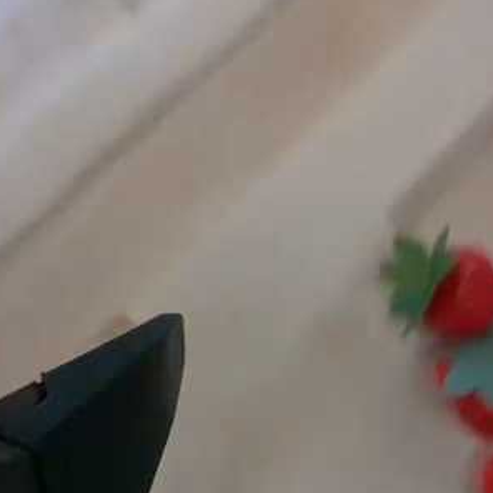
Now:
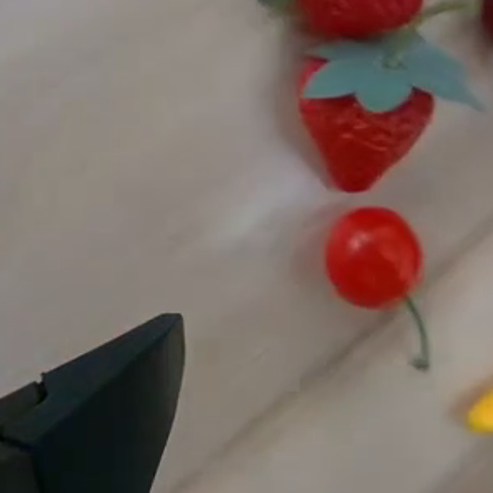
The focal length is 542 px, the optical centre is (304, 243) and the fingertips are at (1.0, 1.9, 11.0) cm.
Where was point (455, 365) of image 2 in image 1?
out of view
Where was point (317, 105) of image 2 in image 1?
[454, 396]
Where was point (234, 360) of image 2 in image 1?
out of view
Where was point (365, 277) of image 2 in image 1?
out of view
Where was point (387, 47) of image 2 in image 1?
[491, 341]
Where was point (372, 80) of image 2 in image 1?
[487, 373]
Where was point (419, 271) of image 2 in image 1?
out of view
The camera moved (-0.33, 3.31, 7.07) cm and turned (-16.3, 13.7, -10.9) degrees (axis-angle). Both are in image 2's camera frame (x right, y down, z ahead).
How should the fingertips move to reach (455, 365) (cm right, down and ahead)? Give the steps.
Same point in image 1: out of view, so can't triangulate
Depth by eye ≈ 16.6 cm
Right of the camera = (x - centre x) * depth / focal length = (455 - 304) * 16.6 / 542 = 4.6 cm
Down from the camera = (y - centre y) * depth / focal length = (365 - 243) * 16.6 / 542 = 3.7 cm
Offset = (right, down, depth) - fingertips = (4.6, 3.7, 16.6) - (1.0, 1.9, 11.0) = (3.6, 1.8, 5.6) cm
Between the fingers? no
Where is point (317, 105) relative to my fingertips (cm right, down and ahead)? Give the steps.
Same point in image 1: (454, 396)
Lens distortion: small
Without the rotation = (454, 396) rotated by (16.3, -13.7, 10.9) degrees = (302, 248)
Parallax in y = 248 - 105 = 143 px
Pixels from centre = 248 - 243 = 5 px
Depth = (focal length * move down - pixels from centre * move ahead) / parallax = (542 * 3.31 - 5 * 7.07) / 143 = (1794.02 - 35.35) / 143 = 1758.67 / 143 = 12.3 cm
Right of the camera = (x - centre x) * depth / focal length = (317 - 304) * 12.3 / 542 = 0.3 cm
Down from the camera = (y - centre y) * depth / focal length = (105 - 243) * 12.3 / 542 = -3.1 cm
Offset = (right, down, depth) - fingertips = (0.3, -3.1, 12.3) - (1.0, 1.9, 11.0) = (-0.7, -5.0, 1.3) cm
Between the fingers? no
